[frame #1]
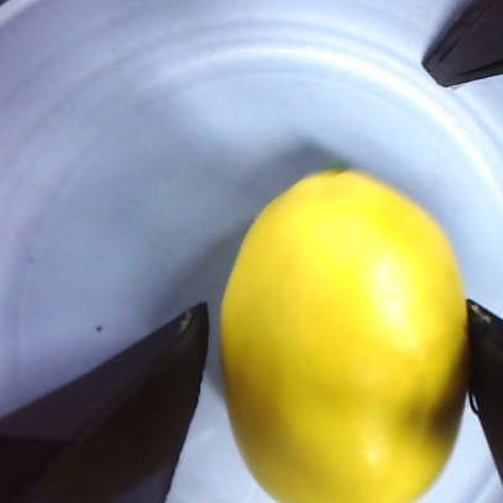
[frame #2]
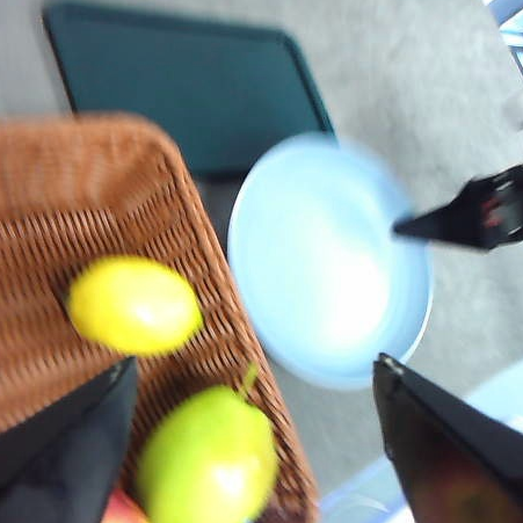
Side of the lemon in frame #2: left.
